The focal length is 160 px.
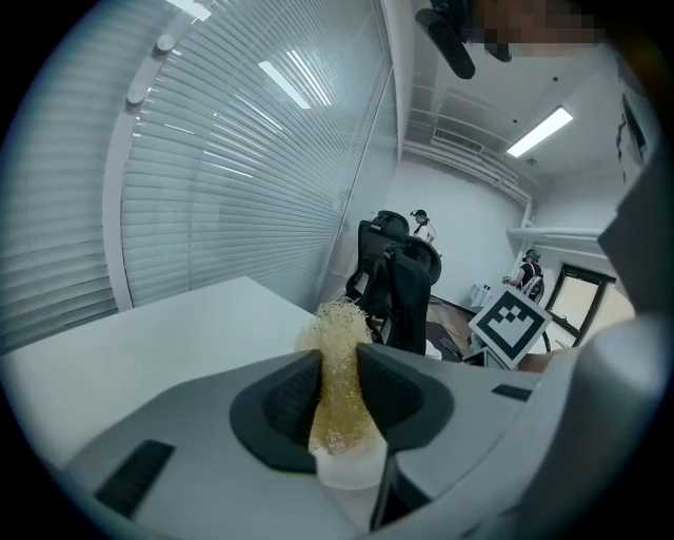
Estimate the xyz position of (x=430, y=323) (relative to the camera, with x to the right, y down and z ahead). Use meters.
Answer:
(0.767, 0.461, 1.111)

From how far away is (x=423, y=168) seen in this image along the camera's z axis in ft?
8.909

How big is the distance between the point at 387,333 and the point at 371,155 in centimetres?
131.5

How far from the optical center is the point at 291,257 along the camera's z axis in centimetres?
72.5

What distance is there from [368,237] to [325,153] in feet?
2.275

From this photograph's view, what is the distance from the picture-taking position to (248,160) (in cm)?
33.6

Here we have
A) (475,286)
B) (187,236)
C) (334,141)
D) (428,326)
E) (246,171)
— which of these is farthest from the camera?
(475,286)

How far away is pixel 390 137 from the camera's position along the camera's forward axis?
1.452 m

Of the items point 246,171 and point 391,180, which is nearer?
point 246,171

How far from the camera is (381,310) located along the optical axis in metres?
1.103

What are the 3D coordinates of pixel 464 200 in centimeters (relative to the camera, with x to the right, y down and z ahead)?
(267.9, -132.7, 257.0)

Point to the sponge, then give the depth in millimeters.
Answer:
[339,364], 95 millimeters

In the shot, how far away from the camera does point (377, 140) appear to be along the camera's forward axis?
111.3 centimetres

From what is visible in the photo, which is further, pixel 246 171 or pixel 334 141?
pixel 334 141

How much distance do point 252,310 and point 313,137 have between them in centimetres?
61.2

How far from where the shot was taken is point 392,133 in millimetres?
1473

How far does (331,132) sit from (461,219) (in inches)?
132.24

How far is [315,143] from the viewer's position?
0.526 meters
